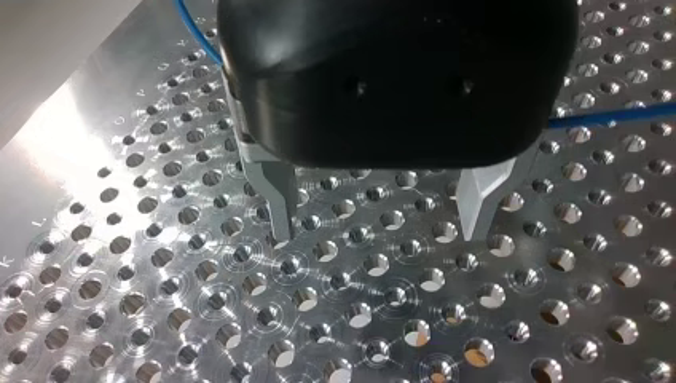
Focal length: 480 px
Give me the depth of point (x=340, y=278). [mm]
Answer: About 175 millimeters
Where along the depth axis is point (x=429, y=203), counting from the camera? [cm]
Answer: About 18.8 centimeters
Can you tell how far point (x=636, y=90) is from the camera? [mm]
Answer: About 207 millimeters
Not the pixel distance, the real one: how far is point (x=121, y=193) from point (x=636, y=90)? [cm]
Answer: About 22.5 centimeters
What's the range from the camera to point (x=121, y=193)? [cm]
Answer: About 21.0 centimeters
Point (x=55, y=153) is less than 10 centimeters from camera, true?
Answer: Nope
